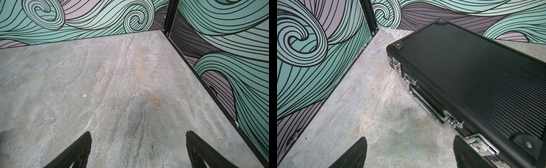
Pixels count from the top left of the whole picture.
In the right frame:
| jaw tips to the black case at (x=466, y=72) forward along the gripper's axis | 105 millimetres |
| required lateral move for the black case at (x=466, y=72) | right |
